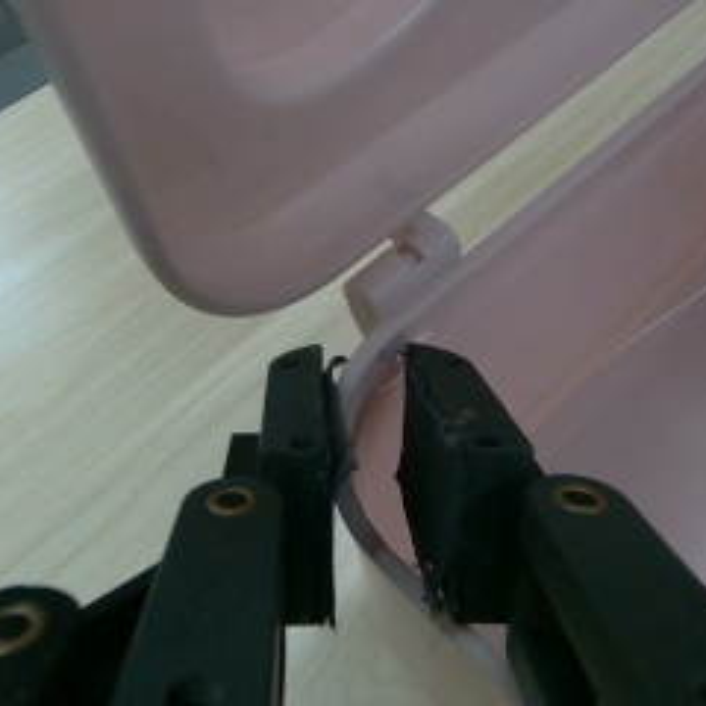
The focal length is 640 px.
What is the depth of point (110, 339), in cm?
26.4
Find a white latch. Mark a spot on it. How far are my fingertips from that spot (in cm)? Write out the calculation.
Where the fingertips would meet: at (369, 396), depth ~ 11.4 cm
White latch: at (425, 251), depth ~ 8.5 cm
Forward = object depth - fingertip depth = 8.5 - 11.4 = -2.9 cm
Right of the fingertips ~ 0.5 cm
Down from the fingertips ~ -2.1 cm
Total distance = sqrt(forward**2 + right**2 + down**2) = sqrt((-2.9)**2 + 0.5**2 + (-2.1)**2) = 3.6 cm
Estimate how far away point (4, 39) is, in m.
1.549
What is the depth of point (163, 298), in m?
0.272
